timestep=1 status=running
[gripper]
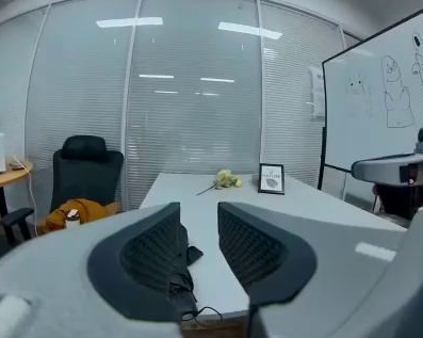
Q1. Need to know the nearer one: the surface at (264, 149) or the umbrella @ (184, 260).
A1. The nearer to the camera, of the surface at (264, 149) and the umbrella @ (184, 260), is the umbrella @ (184, 260).

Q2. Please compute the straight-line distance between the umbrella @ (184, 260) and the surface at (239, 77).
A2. The umbrella @ (184, 260) and the surface at (239, 77) sit about 125.9cm from each other.

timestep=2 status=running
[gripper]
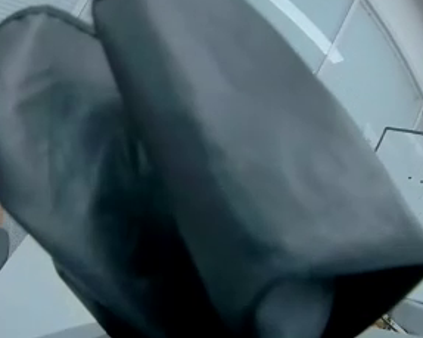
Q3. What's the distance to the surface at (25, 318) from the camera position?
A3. The distance from the camera to the surface at (25, 318) comes out to 22.2cm.

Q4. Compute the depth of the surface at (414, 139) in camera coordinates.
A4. The photo places the surface at (414, 139) at a depth of 100.7cm.

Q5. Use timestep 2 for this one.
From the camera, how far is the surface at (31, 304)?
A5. Relative to the camera, the surface at (31, 304) sits at a depth of 24.9cm.

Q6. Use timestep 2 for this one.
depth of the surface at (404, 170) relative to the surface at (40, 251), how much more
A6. The extra depth of the surface at (404, 170) over the surface at (40, 251) is 63.0cm.

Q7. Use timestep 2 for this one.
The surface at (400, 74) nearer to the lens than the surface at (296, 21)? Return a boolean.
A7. false

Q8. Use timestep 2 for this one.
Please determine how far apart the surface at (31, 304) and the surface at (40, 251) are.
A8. Going straight from the surface at (31, 304) to the surface at (40, 251) covers 14.3cm.

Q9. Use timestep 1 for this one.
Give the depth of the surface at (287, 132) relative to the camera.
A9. From where the picture was taken, the surface at (287, 132) is about 133.1cm away.

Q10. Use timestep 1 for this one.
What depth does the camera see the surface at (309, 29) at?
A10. The z-distance from the camera to the surface at (309, 29) is 114.0cm.

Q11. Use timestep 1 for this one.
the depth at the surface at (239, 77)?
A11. The camera sees the surface at (239, 77) at a depth of 114.8cm.

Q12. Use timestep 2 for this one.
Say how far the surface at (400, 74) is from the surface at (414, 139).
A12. The actual distance between the surface at (400, 74) and the surface at (414, 139) is close to 73.5cm.

